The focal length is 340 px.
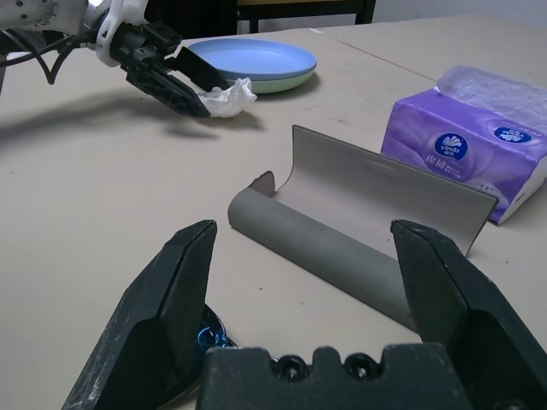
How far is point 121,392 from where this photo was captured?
6.9cm

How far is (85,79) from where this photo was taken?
468 mm

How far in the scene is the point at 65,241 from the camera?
0.233m

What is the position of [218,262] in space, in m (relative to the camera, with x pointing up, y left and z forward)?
(-0.037, 0.034, 0.225)

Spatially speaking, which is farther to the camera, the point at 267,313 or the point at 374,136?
the point at 374,136

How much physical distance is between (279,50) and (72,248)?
1.528 ft

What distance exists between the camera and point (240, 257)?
0.754ft

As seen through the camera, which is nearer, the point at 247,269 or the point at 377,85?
the point at 247,269

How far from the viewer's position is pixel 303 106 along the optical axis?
16.89 inches

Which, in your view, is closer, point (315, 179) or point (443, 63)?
point (315, 179)

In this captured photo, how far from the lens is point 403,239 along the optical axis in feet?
0.375

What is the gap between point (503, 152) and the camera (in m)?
0.247

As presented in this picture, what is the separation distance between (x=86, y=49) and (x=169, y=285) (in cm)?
65.2

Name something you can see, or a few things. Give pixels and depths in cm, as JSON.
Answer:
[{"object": "case", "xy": [359, 222], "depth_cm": 26.4}]

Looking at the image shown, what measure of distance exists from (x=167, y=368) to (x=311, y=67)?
434 millimetres

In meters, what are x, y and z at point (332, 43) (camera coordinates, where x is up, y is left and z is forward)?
(0.346, -0.135, 0.699)

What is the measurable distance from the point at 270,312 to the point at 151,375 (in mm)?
123

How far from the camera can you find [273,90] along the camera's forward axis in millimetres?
432
